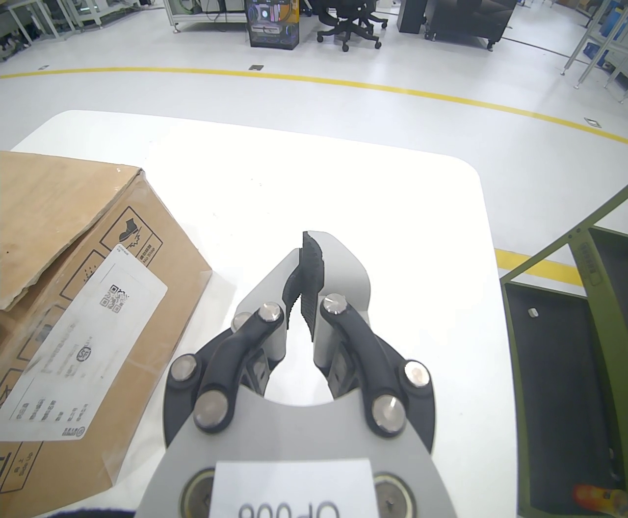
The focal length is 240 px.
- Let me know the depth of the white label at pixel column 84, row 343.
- Looks like 0.16m.
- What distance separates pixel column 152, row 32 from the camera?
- I'd say 2.73m.
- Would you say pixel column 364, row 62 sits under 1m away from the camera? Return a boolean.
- False
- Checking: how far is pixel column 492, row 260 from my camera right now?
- 0.30m or so.
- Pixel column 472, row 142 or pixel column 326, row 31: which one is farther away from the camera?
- It's pixel column 326, row 31.
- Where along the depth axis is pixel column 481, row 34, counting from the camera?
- Close to 2.20m.
